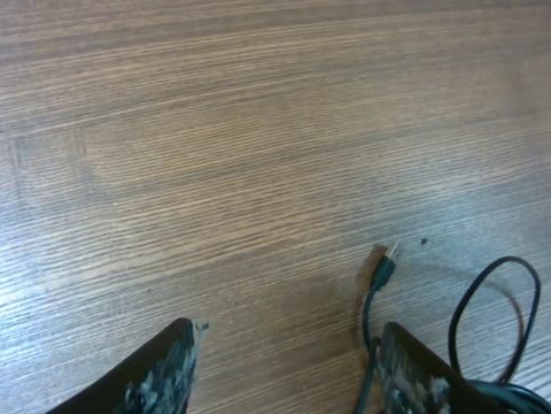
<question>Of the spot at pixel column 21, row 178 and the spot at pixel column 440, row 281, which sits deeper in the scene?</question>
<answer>the spot at pixel column 440, row 281</answer>
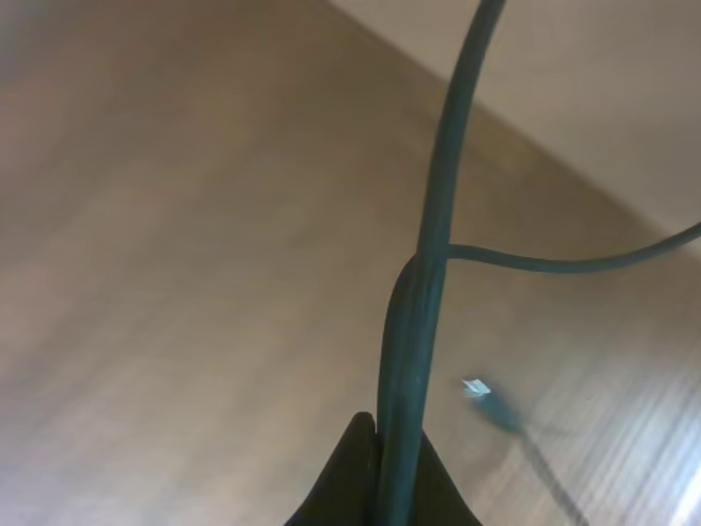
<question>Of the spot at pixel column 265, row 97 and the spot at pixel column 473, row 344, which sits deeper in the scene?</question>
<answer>the spot at pixel column 265, row 97</answer>
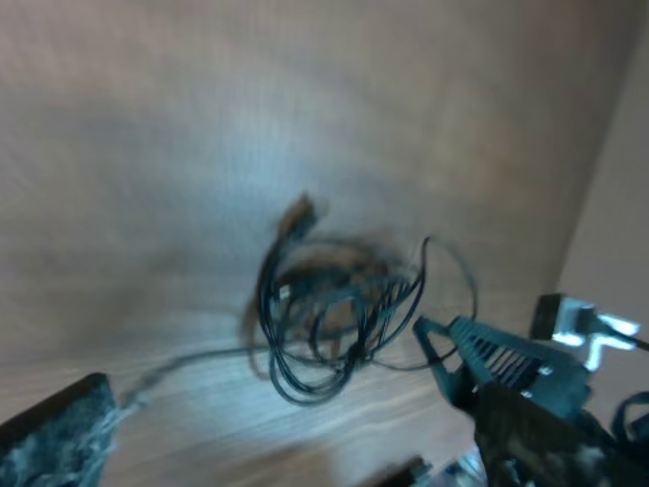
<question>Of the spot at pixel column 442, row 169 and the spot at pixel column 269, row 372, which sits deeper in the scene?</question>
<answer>the spot at pixel column 442, row 169</answer>
